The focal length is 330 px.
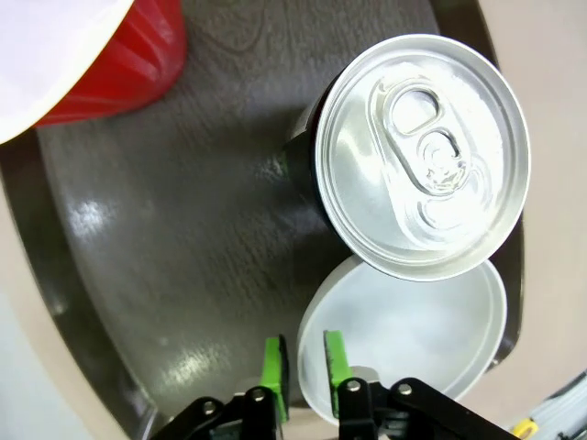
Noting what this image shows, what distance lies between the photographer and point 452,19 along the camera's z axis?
0.540 feet

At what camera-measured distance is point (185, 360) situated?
18.8 centimetres

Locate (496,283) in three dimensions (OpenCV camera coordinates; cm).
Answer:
(10.8, 2.9, 14.5)

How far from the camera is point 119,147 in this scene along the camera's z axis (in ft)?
0.506

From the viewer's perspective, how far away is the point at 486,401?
0.259m

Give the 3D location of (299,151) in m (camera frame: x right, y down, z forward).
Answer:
(0.006, -0.037, 0.160)

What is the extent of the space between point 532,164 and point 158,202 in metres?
0.263

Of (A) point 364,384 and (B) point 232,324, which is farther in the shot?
(B) point 232,324

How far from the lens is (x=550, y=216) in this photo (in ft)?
0.732

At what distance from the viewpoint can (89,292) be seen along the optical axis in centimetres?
17.1

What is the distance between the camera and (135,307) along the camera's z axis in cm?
17.7

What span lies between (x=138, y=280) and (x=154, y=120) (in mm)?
87

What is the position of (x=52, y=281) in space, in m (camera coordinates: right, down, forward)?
(-0.141, 0.033, 0.165)

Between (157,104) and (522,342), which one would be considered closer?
(157,104)

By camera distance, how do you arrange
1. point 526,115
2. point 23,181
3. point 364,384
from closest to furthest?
point 364,384, point 23,181, point 526,115

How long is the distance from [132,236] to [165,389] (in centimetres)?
10.5

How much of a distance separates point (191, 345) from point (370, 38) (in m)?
0.205

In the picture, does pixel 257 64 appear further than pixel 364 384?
Yes

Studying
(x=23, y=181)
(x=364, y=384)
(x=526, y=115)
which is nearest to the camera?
(x=364, y=384)

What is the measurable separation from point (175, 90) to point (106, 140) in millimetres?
45

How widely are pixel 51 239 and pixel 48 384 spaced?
4.65 inches

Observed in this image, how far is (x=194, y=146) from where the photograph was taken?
0.521 feet

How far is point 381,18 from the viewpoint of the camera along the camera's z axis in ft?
0.517
